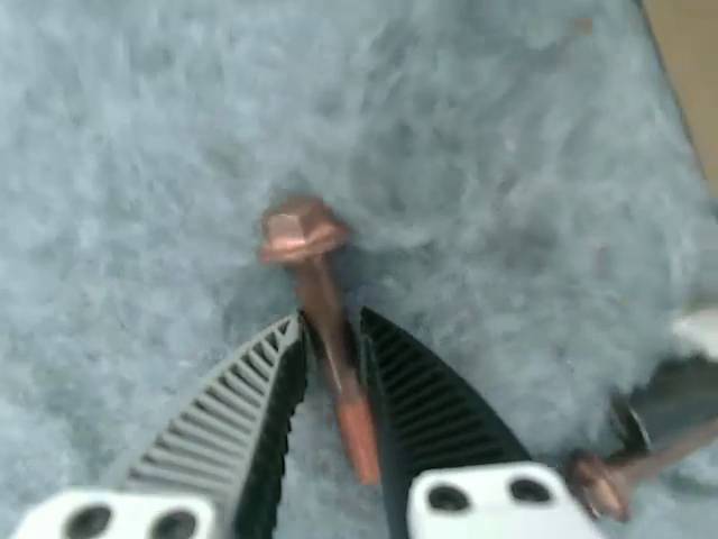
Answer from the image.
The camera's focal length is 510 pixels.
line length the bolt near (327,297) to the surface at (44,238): 6.3cm
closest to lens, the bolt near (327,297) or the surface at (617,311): the bolt near (327,297)
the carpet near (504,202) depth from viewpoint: 12.6cm
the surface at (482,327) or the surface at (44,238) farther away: the surface at (482,327)
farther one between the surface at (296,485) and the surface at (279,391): the surface at (296,485)
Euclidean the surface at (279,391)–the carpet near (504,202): 7.1cm
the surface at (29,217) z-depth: 10.9cm
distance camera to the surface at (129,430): 12.1cm
